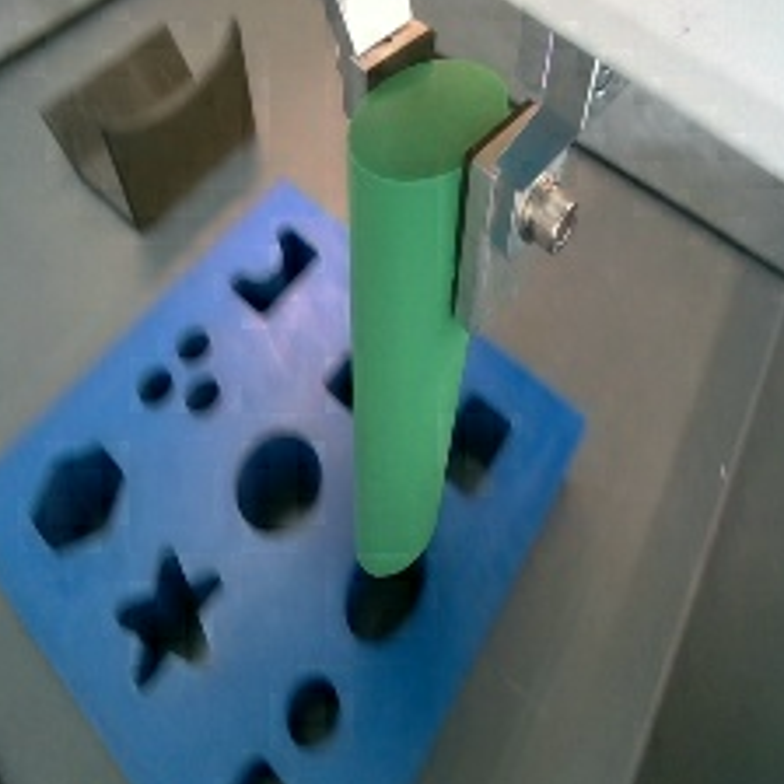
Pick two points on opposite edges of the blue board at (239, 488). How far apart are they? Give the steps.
True span: about 22.3 cm
Edge pixels: (109, 357), (450, 699)
Span in pixels = sqrt((450 - 109)^2 + (699 - 357)^2) = 483 px
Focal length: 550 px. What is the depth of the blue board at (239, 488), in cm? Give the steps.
Depth = focal length * true span / span in pixels = 550 * 22.3 / 483 = 25.4 cm
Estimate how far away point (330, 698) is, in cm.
25.6
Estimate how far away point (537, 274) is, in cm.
40.6
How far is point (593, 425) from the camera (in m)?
0.35
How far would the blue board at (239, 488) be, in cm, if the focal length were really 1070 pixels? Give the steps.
Depth = focal length * true span / span in pixels = 1070 * 22.3 / 483 = 49.4 cm
